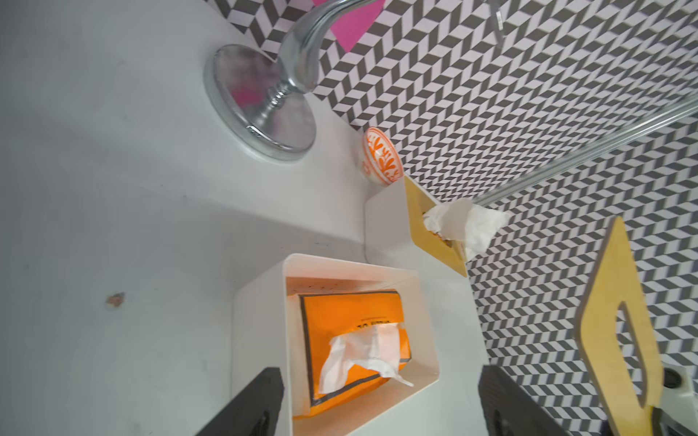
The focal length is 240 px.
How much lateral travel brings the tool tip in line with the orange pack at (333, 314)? 0.038 m left
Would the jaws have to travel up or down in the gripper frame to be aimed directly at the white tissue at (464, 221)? down
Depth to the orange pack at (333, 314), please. 0.248 m
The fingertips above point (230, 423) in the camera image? yes
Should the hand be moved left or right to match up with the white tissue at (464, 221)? right
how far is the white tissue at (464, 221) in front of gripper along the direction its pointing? 0.304 m
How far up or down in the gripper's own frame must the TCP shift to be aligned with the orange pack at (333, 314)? 0.092 m down
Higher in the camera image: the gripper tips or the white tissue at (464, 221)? the white tissue at (464, 221)
